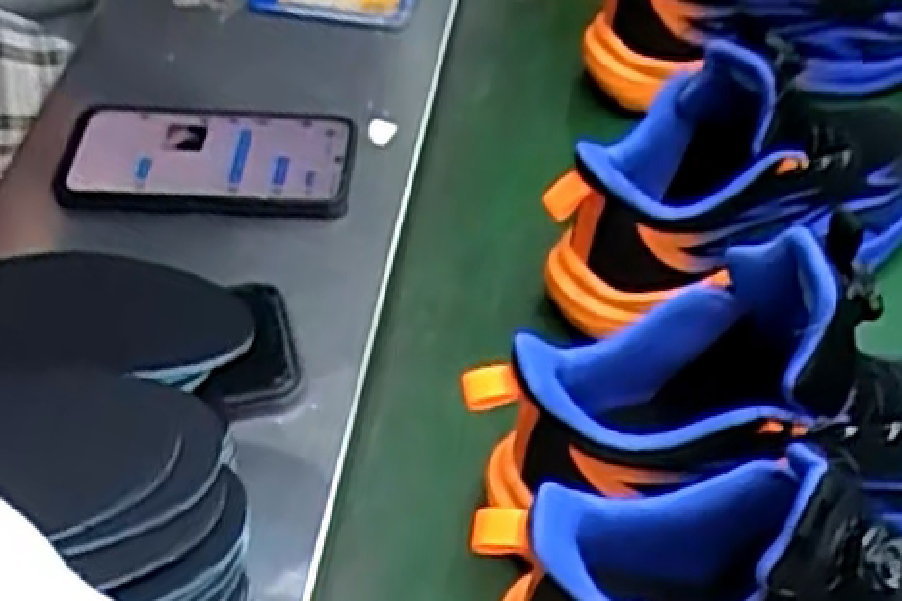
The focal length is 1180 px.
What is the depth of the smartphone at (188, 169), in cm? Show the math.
Edges: (63, 154), (352, 165)
Actual span across the view ≈ 16.8 cm
Span in the image = √((352 - 63)² + (165 - 154)²) = 289 px
Distance = focal length × actual span / span in the image = 1180 × 16.8 / 289 = 68.6 cm
